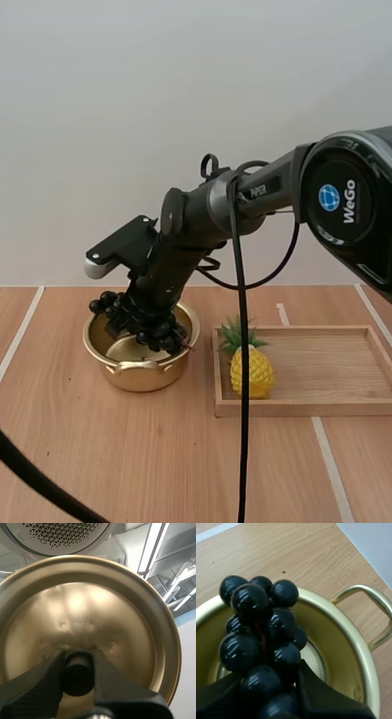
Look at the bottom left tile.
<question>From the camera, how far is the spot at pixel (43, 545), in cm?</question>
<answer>98.2 cm</answer>
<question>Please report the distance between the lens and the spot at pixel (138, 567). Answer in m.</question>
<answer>2.103 m</answer>
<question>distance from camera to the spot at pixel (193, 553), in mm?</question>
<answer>2452 mm</answer>
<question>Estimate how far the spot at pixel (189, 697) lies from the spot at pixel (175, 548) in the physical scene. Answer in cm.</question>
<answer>225.3 cm</answer>
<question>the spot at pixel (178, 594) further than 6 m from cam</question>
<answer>no</answer>
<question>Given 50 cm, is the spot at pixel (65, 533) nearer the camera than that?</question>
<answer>no</answer>
